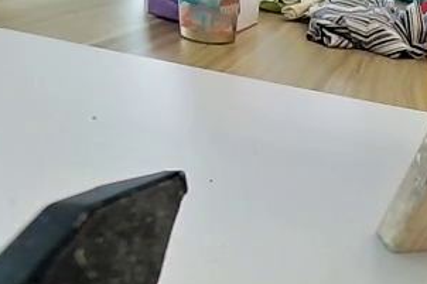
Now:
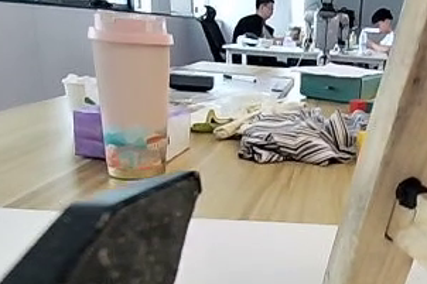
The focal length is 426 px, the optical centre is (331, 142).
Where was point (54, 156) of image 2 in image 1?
[127, 11]
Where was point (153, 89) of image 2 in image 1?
out of view
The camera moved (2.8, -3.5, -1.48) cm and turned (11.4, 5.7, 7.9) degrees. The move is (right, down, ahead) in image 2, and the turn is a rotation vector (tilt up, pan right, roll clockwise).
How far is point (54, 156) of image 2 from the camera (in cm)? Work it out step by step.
In image 1: (127, 11)
Lens distortion: small
Without the rotation = (127, 11) rotated by (-11.4, -5.7, -7.9) degrees = (70, 127)
Disparity in y = 127 - 156 = -29 px
Pixels from centre = 127 - 142 = -15 px
Depth = (focal length * move down - pixels from centre * move ahead) / disparity = (426 * (-3.5) - (-15) * (-1.48)) / (-29) = (-1491 - 22.2) / (-29) = -1513.2 / (-29) = 52.2 cm
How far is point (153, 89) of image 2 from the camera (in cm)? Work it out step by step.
In image 1: out of view, so can't triangulate
Depth by eye: about 47.5 cm
